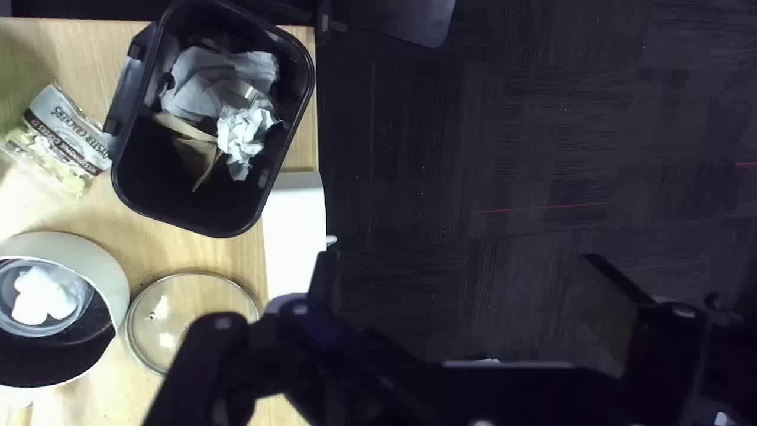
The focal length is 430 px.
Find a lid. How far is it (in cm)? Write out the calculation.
Location: (185, 296)
Edges: (129, 344), (235, 283)
Apparent span = √((235 - 129)² + (344 - 283)²) = 122 px
Real span ≈ 15.8 cm
Depth = focal length × real span / apparent span = 430 × 15.8 / 122 = 55.7 cm
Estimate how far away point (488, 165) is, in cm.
141.6
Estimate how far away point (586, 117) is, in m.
1.440
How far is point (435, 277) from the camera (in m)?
1.511
